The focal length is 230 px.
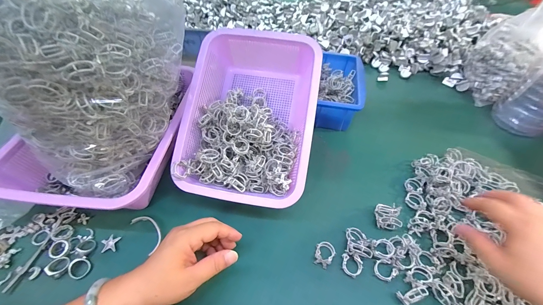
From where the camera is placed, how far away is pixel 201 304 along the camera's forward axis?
11.37 inches

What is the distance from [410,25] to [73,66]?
722 mm

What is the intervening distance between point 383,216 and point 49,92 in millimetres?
425

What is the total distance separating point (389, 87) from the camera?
1.846 ft

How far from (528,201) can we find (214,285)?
0.37 m

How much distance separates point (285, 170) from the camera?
346mm

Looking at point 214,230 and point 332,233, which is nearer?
point 214,230

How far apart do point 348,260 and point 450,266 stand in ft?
0.45

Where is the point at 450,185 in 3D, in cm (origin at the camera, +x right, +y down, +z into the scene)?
(28.3, 5.3, 37.0)

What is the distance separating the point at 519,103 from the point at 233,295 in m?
0.63

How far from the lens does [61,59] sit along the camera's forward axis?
0.686ft

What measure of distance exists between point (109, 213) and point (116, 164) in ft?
0.30

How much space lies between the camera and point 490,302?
0.29m

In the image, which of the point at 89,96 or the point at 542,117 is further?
the point at 542,117

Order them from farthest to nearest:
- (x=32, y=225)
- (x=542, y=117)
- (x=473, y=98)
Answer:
(x=473, y=98) → (x=542, y=117) → (x=32, y=225)

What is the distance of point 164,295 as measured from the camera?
0.774ft

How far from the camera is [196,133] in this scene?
371 mm

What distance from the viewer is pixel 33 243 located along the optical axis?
0.32 m

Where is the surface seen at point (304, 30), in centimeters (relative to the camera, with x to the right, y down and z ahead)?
(9.1, -33.8, 64.9)

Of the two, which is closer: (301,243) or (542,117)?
(301,243)

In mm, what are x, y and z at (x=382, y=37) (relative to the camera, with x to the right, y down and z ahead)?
(288, -299, 609)

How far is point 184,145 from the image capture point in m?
0.35

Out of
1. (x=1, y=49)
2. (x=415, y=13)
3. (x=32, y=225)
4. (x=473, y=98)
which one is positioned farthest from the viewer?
(x=415, y=13)
